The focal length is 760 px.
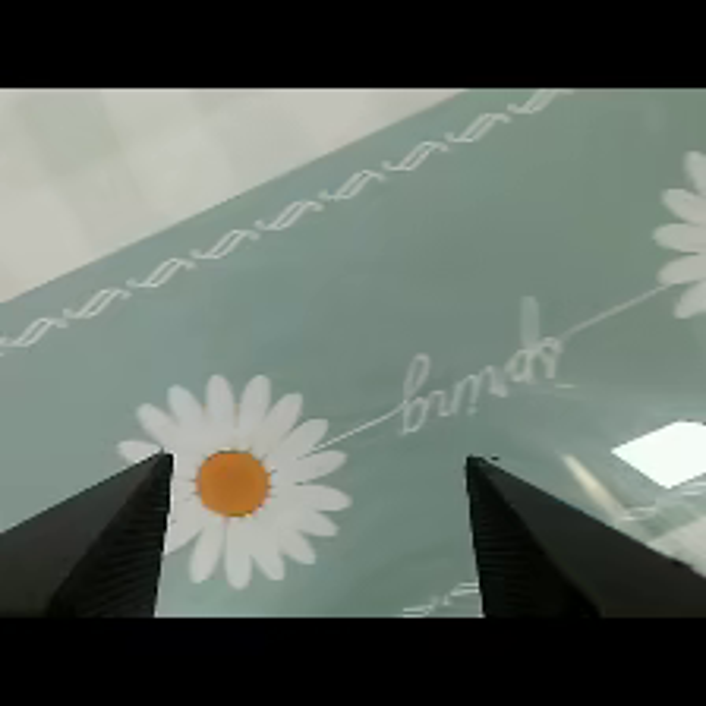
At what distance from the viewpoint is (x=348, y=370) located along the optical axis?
1.273ft

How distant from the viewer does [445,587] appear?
42.4 centimetres

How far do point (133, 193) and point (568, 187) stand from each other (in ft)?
0.710

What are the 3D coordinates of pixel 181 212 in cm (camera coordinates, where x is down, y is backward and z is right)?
(-7.2, -35.9, -7.0)

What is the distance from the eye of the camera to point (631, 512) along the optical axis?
0.428 metres

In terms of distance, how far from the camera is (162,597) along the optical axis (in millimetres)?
403

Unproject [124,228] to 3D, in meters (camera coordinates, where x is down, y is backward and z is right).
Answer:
(-0.065, -0.357, -0.096)

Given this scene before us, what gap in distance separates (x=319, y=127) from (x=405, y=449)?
0.555ft

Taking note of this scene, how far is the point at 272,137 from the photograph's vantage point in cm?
35.8

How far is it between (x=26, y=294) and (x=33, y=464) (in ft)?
0.282

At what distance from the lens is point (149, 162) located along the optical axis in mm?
352

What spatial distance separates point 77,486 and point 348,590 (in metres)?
0.156

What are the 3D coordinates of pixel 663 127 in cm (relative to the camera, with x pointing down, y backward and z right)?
(-12.2, -38.8, 17.2)

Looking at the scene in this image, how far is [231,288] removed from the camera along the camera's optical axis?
0.370 m

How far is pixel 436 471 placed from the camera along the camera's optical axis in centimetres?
40.8

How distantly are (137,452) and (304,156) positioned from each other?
16.9 centimetres

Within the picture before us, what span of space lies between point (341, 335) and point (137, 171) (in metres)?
0.126

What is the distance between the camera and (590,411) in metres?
0.412
